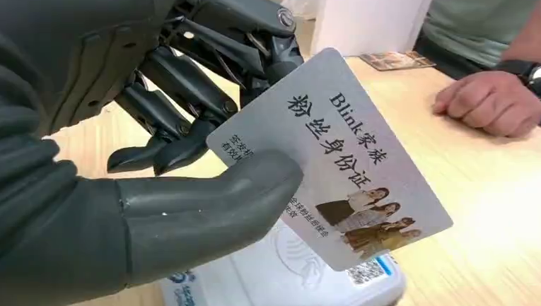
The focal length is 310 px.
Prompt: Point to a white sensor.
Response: (x=283, y=287)

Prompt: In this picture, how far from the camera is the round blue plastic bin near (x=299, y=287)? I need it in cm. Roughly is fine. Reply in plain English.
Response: I can't find the round blue plastic bin in this picture.

